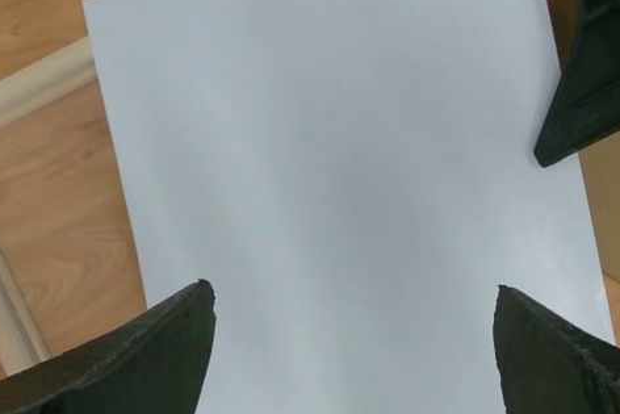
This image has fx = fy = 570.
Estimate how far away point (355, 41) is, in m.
0.362
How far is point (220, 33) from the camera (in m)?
0.370
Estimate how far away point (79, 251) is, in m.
0.399
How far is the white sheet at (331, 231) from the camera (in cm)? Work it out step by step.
True size ≈ 28.5 cm
Edge pixels: (142, 270), (581, 180)
Size in pixels = √((581 − 142)² + (270 − 180)²) = 448 px
Depth = focal length × true size / size in pixels = 570 × 28.5 / 448 = 36.3 cm
